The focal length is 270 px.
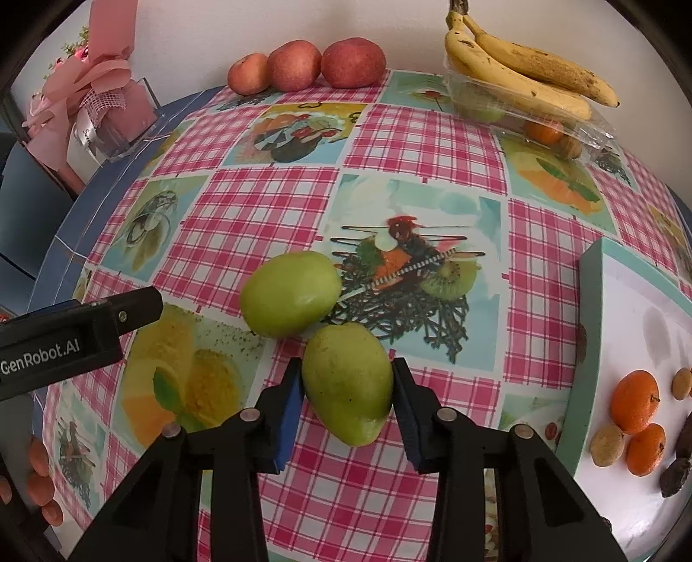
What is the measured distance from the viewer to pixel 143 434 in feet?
0.41

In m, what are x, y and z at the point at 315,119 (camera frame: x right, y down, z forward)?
(-0.029, -0.173, 0.216)

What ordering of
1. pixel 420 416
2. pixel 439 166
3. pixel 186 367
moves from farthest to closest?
pixel 439 166
pixel 186 367
pixel 420 416

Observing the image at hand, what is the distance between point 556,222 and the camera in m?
0.14

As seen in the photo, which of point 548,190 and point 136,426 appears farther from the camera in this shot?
point 548,190

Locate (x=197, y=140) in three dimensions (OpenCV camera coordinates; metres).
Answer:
(-0.176, -0.188, 0.242)

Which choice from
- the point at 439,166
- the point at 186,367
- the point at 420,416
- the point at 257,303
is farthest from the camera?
the point at 439,166

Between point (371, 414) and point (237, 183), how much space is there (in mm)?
201

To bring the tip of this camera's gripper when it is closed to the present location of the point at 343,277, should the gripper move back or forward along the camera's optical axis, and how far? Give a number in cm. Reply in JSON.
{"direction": "forward", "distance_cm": 2.3}

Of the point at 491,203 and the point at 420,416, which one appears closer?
the point at 420,416

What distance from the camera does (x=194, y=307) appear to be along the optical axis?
157 mm

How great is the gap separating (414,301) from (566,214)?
0.14m

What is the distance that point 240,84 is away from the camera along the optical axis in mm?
261

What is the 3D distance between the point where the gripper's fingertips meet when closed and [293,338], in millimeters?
35

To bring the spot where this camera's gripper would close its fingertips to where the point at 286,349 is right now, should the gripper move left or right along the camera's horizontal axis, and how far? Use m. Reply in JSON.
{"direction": "left", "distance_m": 0.033}

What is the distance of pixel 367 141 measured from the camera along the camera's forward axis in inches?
7.55

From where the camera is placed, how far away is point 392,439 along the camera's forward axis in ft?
0.38

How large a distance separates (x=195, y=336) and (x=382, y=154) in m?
0.19

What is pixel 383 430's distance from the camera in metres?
0.12

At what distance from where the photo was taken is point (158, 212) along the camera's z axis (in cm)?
20.4

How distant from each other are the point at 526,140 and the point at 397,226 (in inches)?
7.32

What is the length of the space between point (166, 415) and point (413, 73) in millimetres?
457

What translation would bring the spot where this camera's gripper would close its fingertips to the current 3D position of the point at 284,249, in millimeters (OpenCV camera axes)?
(-39, -67, 35)

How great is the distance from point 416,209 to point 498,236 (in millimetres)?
56

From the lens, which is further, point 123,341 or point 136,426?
point 123,341

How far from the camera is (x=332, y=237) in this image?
163 millimetres

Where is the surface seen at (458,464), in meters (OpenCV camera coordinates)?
(0.030, 0.044, 0.055)
